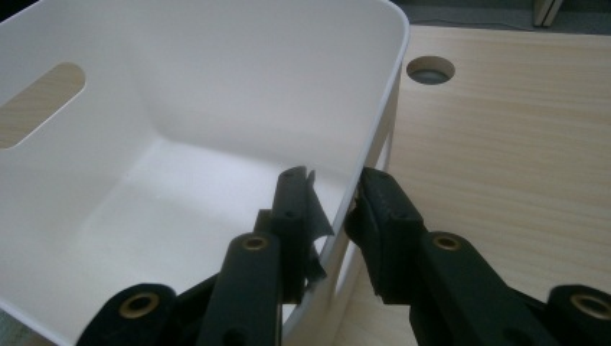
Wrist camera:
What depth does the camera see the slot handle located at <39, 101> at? 407mm.
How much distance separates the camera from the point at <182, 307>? 62mm.
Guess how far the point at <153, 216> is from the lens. 271mm.
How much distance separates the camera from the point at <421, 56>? 348mm.
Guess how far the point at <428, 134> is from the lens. 286mm.
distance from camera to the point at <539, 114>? 281mm.
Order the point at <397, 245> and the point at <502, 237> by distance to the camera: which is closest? The point at <397, 245>.
